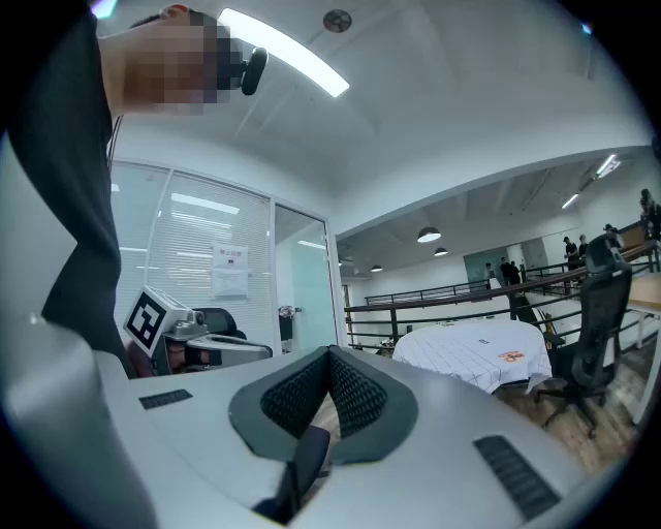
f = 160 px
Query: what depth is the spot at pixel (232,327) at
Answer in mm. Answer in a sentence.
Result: The distance between the lens and the spot at pixel (232,327) is 790 mm.
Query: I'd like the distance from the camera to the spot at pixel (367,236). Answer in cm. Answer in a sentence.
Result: In this image, the depth of the spot at pixel (367,236) is roughly 578.1 cm.
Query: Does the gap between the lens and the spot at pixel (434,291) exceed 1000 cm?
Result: No
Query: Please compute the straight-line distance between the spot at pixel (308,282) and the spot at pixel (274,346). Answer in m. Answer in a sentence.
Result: The distance from the spot at pixel (308,282) to the spot at pixel (274,346) is 1.288 m.
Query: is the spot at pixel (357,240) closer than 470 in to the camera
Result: Yes
